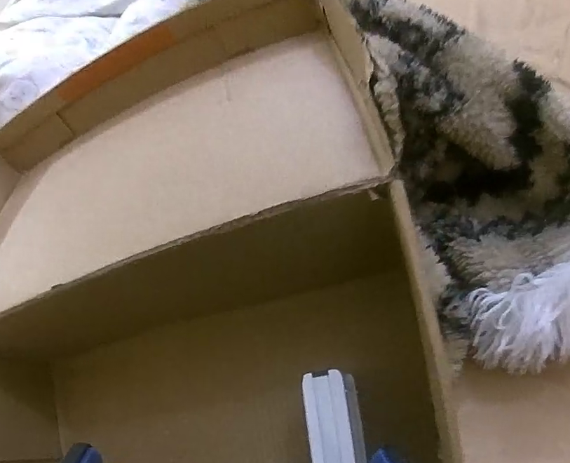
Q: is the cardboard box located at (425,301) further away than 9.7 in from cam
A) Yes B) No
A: B)
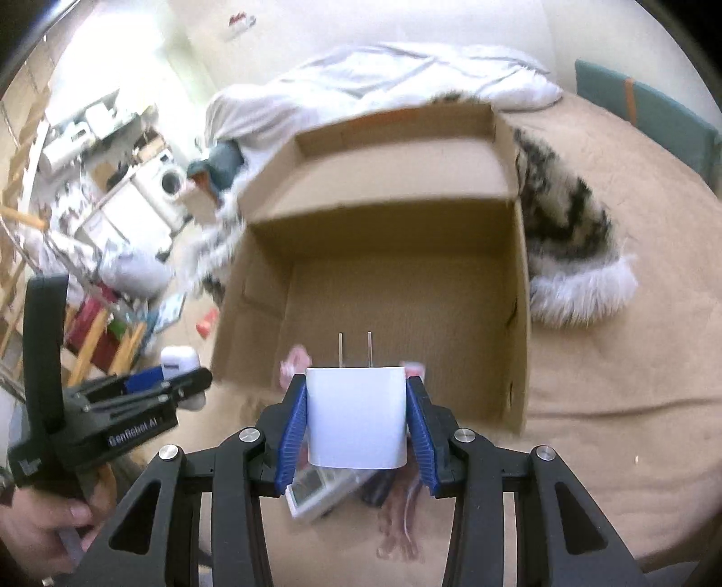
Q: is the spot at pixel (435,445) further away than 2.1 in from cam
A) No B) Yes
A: B)
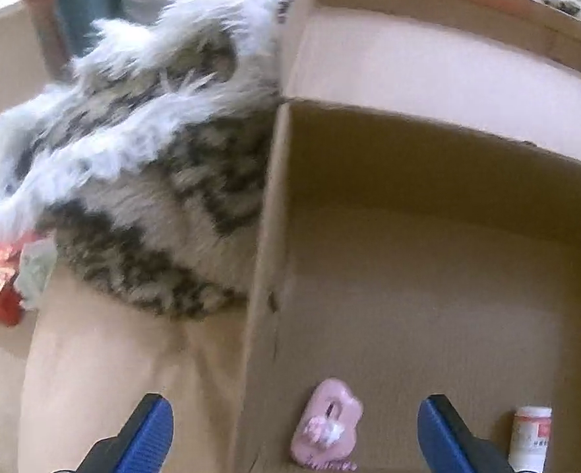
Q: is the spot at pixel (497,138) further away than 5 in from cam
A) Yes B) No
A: A)
